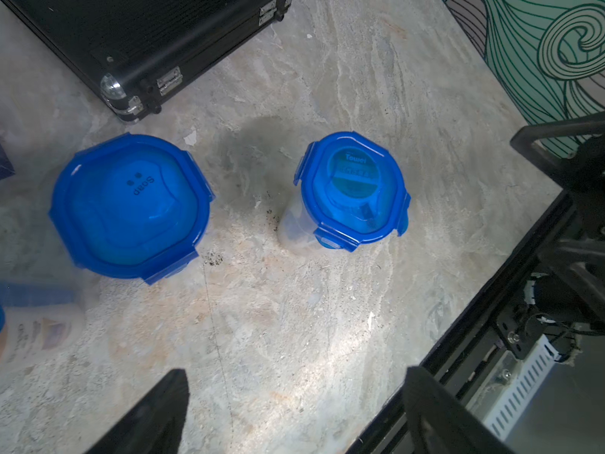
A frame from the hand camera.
[request] Tell me the distance from the viewpoint to the spot at <110, 201>.
a) 149 mm b) 85 mm
[reply] a
[request] how far away is the spot at <518, 178> from the camera in this shot
a) 785 mm b) 477 mm
[reply] b
[request] Compute the depth of the spot at <509, 356> in camera coordinates.
a) 377 mm b) 734 mm
[reply] a
[request] 500 mm: is the spot at <309, 429> farther than that from the camera?
a) No b) Yes
[reply] a
[request] How much distance separates the camera from the spot at <590, 111>?
a) 495 mm b) 880 mm
[reply] a
[request] Which of the spot at <70, 293> or the spot at <405, 55> is the shorter distance from the camera?
a) the spot at <405, 55> b) the spot at <70, 293>
[reply] b
[request] How far do you reckon the spot at <518, 178> is from the spot at <309, 429>?
a) 852 mm b) 322 mm c) 524 mm
[reply] c
